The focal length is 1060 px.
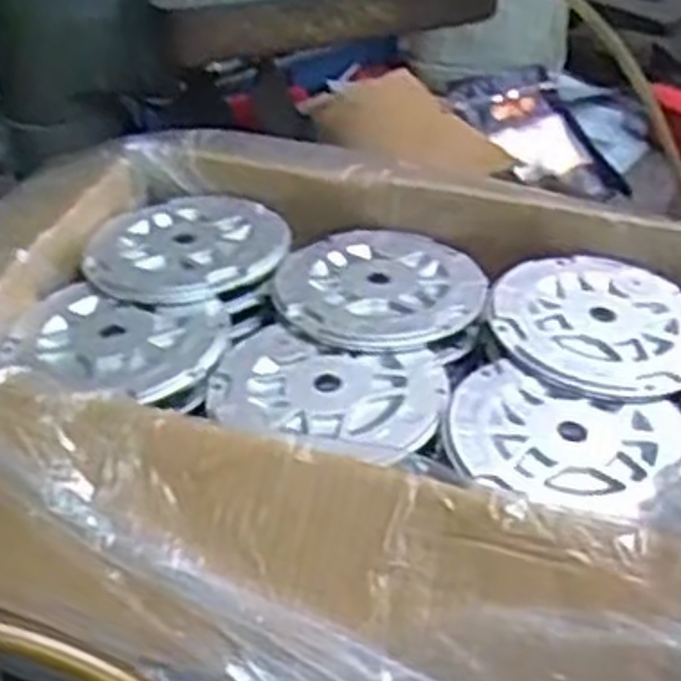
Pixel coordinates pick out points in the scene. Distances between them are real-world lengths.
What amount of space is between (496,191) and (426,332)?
129 mm

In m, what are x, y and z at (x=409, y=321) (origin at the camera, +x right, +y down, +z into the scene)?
(0.043, -0.012, 0.649)

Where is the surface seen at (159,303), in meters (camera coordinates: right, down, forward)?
(-0.114, -0.024, 0.671)

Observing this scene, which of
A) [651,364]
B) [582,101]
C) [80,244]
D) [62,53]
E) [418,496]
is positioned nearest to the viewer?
[418,496]

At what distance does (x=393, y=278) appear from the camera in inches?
27.23

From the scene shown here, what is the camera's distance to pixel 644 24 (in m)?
1.417

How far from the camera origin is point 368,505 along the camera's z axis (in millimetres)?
526

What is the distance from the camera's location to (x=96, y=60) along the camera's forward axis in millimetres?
842

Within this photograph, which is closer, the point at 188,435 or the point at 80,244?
the point at 188,435

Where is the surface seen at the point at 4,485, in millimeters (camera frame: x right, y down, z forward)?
(-176, 76, 569)

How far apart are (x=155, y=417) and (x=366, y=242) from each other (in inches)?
8.96

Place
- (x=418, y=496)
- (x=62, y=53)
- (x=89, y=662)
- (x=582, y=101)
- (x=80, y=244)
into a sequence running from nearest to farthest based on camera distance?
(x=89, y=662), (x=418, y=496), (x=80, y=244), (x=62, y=53), (x=582, y=101)

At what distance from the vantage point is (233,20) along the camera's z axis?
74.9 centimetres

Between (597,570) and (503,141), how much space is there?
649 millimetres

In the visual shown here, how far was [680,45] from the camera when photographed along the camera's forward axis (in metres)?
1.510

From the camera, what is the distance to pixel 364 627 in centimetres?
51.7

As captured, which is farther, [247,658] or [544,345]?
[544,345]

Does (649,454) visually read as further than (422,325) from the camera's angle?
No

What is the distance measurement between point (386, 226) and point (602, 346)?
0.190 m

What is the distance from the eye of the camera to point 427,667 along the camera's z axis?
0.507 metres

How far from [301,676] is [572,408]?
20.4cm

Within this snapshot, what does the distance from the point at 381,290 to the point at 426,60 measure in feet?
1.892

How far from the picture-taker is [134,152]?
768 mm
